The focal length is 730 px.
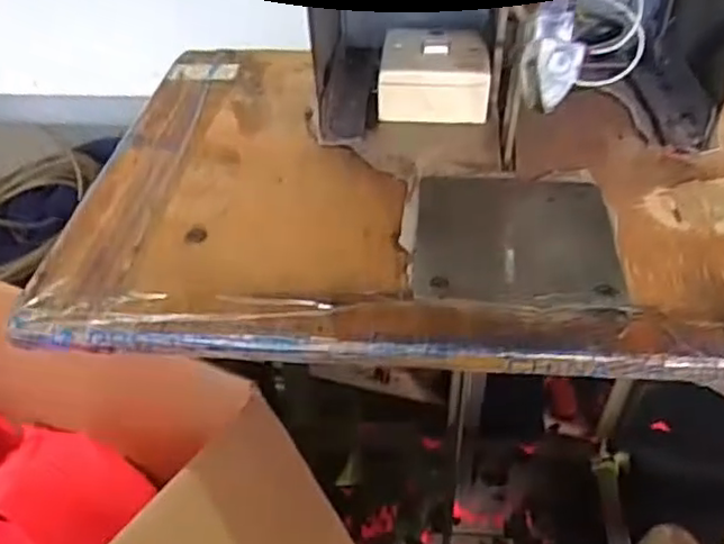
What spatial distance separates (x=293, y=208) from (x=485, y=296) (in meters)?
0.152

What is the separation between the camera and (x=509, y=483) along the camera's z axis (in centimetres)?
117.9

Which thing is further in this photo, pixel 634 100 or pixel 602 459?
pixel 602 459

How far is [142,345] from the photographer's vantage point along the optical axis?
413 mm

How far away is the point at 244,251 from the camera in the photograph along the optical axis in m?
0.470

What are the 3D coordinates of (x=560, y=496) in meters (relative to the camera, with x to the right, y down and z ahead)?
(0.316, 0.357, 1.159)

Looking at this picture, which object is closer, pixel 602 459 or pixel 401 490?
pixel 602 459

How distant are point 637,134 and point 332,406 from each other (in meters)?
0.706

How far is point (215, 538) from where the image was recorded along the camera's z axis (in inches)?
16.50

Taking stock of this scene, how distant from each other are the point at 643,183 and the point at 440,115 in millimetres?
162

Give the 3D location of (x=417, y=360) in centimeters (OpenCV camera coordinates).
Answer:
(3.0, 4.8, 39.9)

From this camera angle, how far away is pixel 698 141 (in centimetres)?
54.7

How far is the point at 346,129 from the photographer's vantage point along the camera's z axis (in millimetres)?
572

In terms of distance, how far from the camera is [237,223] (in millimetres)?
490

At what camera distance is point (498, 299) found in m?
0.424

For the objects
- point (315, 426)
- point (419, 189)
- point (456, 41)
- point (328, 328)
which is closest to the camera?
point (328, 328)

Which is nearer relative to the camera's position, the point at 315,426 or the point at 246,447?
the point at 246,447

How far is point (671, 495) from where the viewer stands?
39.83 inches

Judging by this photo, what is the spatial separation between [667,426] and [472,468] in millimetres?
298

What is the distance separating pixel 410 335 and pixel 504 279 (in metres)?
0.074

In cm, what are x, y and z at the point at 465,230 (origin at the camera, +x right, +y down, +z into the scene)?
(6.8, -2.7, 47.8)

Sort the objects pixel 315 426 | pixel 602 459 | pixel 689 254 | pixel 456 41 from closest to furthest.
pixel 689 254 → pixel 456 41 → pixel 602 459 → pixel 315 426

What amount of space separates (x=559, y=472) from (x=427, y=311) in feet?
2.791
